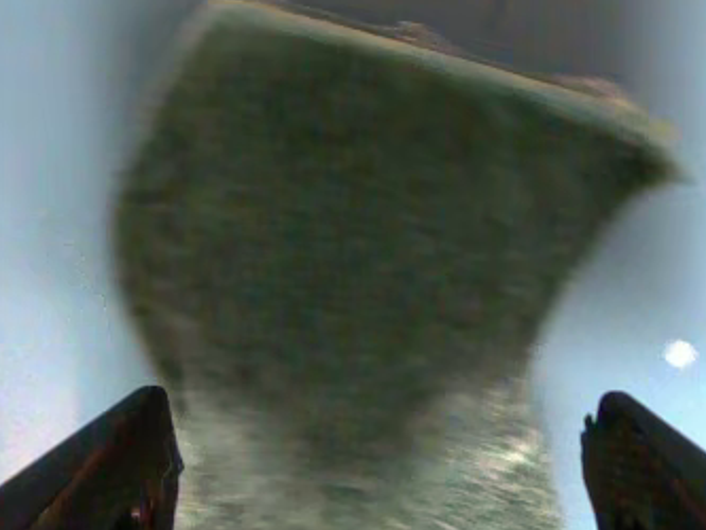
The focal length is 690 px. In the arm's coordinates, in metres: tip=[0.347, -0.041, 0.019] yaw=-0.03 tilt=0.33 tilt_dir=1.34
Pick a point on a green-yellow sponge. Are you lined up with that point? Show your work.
Green-yellow sponge: pixel (378, 244)
Spot straight below the gripper: (374, 415)
Offset right in the image ≈ 0.000 m
Offset up in the image ≈ 0.025 m
Image right, in the arm's axes = (cos(yaw), sin(yaw)) = (cos(-0.03), sin(-0.03)) = (1.000, -0.030)
Image up, in the arm's axes = (-sin(yaw), cos(yaw)) = (0.030, 1.000)
Move = offset right × image right + offset up × image up = 0.000 × (1.000, -0.030) + 0.025 × (0.030, 1.000) = (0.001, 0.025) m
Goal = tip + move = (0.347, -0.041) + (0.001, 0.025) = (0.348, -0.016) m
Distance to move = √(0.001² + 0.025²) = 0.025 m
Lined up (within 0.02 m)? 0.025 ≥ 0.02, so no
